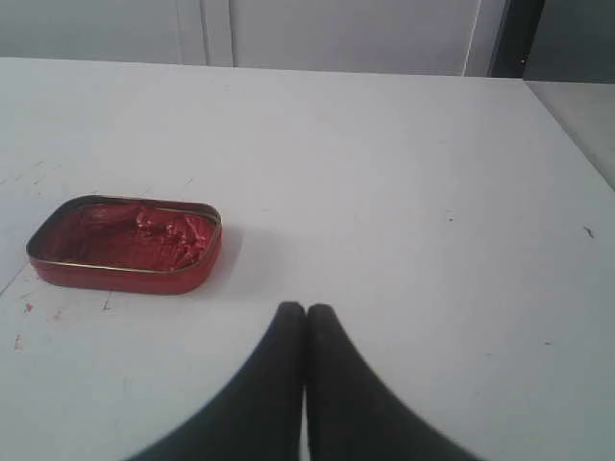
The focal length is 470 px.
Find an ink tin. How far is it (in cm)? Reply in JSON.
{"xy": [126, 243], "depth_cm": 35.9}
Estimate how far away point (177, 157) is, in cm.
48.5
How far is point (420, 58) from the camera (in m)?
0.76
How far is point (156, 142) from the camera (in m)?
0.51
